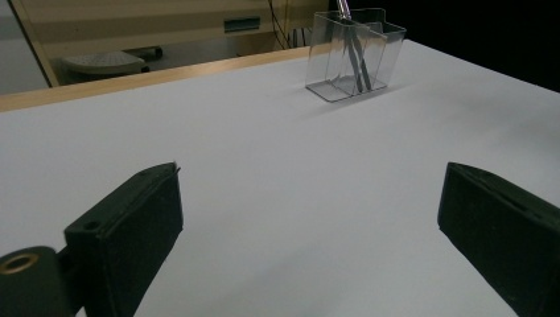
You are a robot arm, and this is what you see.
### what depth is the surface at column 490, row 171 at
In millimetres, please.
300 mm.

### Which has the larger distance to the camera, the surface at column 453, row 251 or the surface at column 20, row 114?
The surface at column 20, row 114.

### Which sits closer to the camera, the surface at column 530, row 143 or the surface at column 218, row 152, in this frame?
The surface at column 218, row 152.

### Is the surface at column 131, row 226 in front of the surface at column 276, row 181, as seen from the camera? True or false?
True.

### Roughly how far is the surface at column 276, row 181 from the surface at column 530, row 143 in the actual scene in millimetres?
322 mm.

